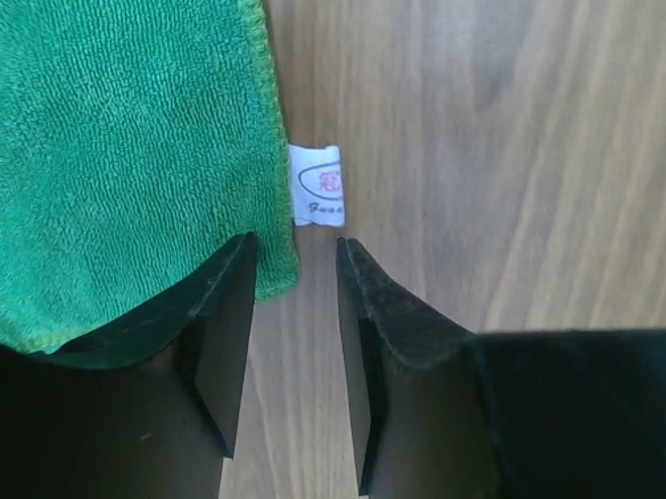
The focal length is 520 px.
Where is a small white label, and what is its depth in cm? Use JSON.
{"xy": [317, 183], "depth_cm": 14.8}
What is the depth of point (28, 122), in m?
0.140
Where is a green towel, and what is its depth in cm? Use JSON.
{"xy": [60, 88], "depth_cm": 13.6}
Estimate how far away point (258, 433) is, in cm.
19.3
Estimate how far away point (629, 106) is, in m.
0.138
